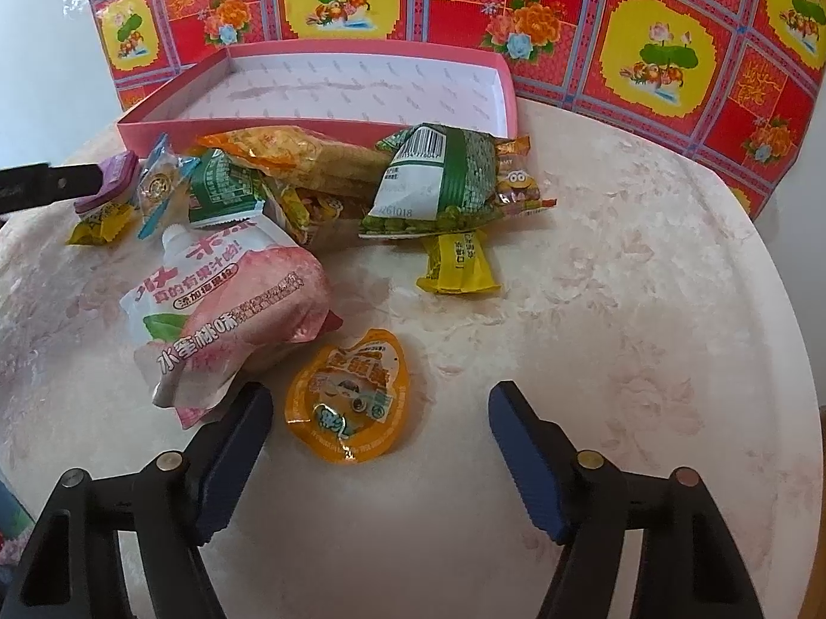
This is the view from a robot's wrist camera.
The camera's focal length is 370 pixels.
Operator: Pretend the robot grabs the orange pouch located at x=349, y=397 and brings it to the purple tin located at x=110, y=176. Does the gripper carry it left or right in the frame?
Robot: left
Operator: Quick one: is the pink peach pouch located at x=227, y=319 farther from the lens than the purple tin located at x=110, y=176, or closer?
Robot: closer
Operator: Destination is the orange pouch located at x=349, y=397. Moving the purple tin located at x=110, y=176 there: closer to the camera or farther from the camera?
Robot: closer
